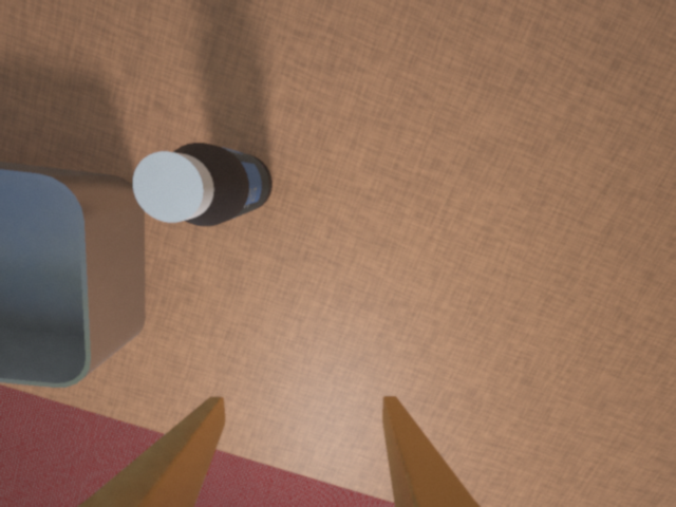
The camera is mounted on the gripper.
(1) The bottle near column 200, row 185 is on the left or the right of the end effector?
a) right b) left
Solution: b
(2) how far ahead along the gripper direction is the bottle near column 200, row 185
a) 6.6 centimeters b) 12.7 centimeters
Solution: a
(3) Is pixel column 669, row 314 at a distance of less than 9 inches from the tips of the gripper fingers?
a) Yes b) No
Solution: b
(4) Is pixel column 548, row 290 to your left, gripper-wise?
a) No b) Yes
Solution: a
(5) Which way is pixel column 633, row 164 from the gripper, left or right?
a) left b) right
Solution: b
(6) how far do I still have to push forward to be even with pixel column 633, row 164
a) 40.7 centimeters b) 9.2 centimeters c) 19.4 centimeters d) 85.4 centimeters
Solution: c
